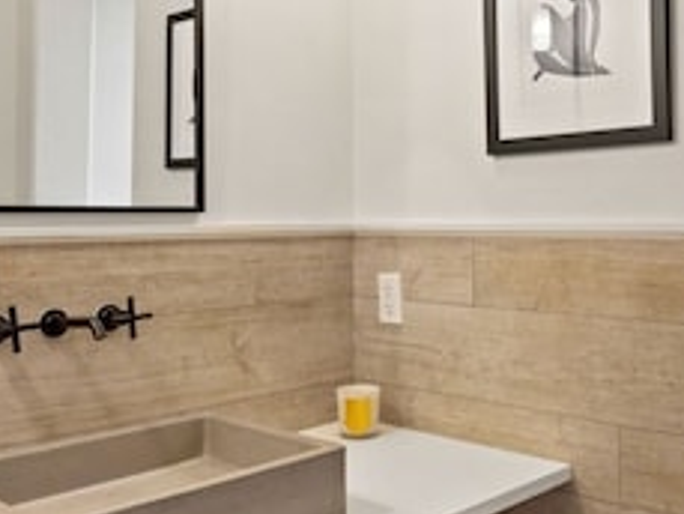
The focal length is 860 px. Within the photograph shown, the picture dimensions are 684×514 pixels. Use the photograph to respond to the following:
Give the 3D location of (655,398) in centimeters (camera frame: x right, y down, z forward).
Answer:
(57, 25, 151)

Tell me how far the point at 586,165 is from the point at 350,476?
2.41 ft

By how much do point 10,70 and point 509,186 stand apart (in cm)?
96

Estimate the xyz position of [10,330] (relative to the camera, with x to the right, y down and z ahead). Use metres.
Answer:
(-0.55, 0.12, 1.55)

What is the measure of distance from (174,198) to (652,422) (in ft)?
3.36

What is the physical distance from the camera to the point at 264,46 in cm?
192

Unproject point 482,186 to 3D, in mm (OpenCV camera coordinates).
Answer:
(305, -153, 1802)

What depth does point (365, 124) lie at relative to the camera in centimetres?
205

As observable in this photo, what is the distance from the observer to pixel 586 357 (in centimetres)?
161

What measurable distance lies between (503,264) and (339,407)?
531 millimetres

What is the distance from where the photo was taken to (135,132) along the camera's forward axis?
174 centimetres

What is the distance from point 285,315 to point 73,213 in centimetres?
52

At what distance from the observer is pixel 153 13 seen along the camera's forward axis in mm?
1761

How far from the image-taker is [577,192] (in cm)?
162

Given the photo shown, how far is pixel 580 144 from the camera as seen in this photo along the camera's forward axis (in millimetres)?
1598

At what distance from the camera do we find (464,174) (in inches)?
72.4

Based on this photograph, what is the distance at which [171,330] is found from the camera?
1779 millimetres

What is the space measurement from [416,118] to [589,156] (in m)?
0.47
